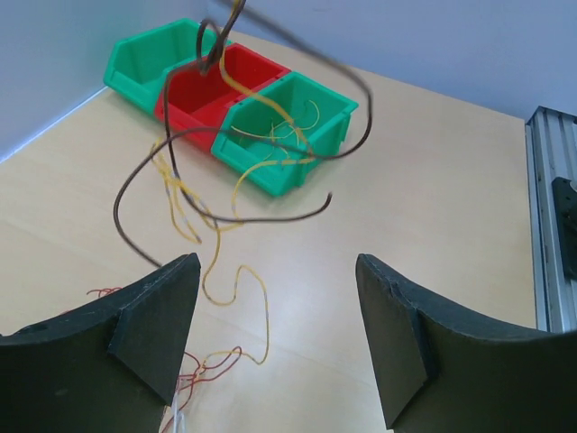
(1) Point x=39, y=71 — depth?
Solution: Roughly 48.2cm
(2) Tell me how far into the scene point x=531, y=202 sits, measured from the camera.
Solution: Roughly 53.2cm
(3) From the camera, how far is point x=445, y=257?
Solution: Roughly 44.8cm
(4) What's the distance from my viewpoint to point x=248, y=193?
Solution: Roughly 47.8cm
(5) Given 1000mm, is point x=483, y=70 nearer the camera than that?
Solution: Yes
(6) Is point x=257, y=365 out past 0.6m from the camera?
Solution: No
